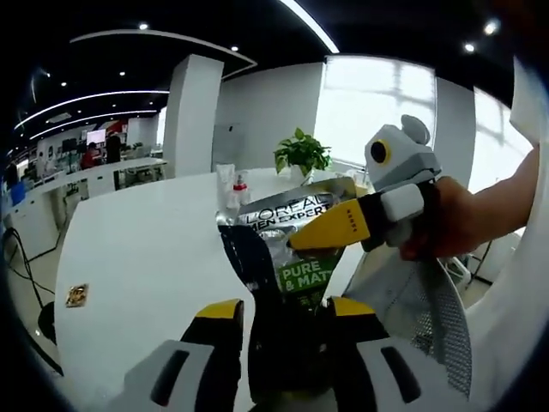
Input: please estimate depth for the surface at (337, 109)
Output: In camera coordinates, the surface at (337, 109) has a depth of 2.240 m.
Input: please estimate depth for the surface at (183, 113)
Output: In camera coordinates, the surface at (183, 113) has a depth of 2.129 m.
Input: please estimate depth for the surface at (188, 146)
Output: In camera coordinates, the surface at (188, 146) has a depth of 2.449 m.
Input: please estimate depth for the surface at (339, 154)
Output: In camera coordinates, the surface at (339, 154) has a depth of 2.428 m.
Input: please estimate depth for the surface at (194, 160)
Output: In camera coordinates, the surface at (194, 160) has a depth of 2.645 m.
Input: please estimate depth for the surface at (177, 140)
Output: In camera coordinates, the surface at (177, 140) has a depth of 2.254 m.
